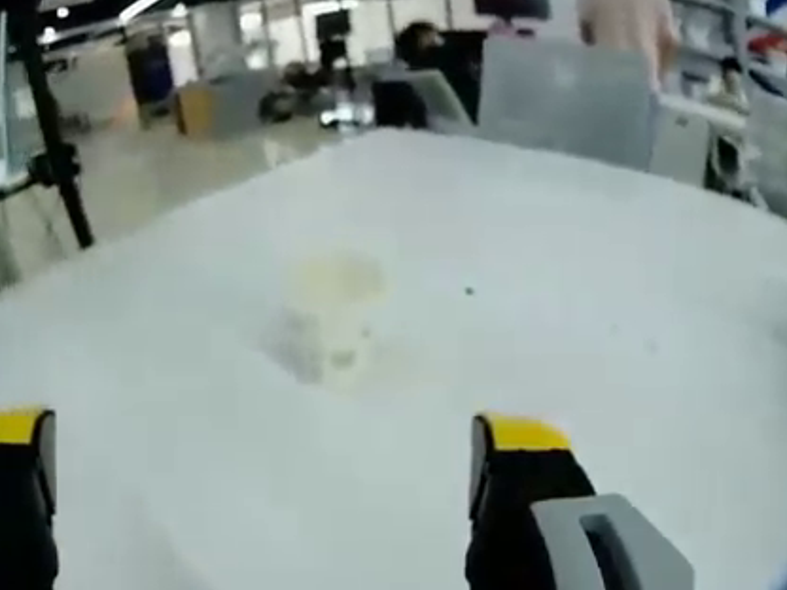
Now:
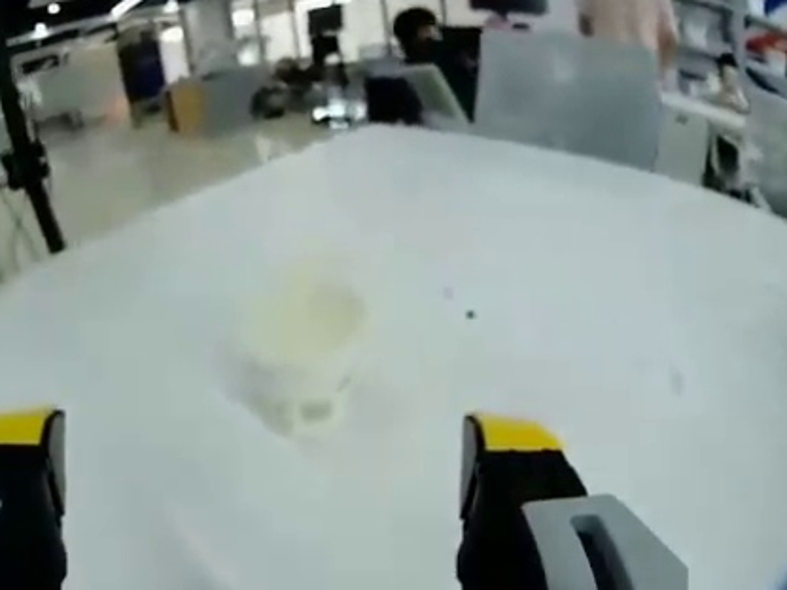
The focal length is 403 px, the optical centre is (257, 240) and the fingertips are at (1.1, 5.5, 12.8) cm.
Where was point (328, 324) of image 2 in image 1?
[345, 309]
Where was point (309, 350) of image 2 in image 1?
[327, 331]
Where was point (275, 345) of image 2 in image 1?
[295, 327]
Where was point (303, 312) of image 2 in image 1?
[321, 299]
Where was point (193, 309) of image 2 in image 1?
[228, 291]
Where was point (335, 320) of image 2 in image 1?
[352, 306]
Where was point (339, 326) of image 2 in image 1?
[356, 310]
